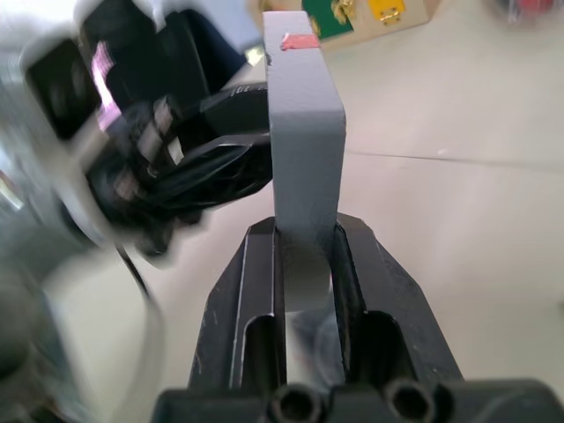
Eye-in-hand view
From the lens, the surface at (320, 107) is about 2.9in away.
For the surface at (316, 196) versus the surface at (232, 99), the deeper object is the surface at (232, 99).
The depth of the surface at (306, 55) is 3.7in.
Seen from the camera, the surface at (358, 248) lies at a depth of 3.0in.
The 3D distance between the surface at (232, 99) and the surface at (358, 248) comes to 4.7in.
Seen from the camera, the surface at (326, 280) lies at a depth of 3.8in.
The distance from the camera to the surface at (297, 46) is 3.9in.
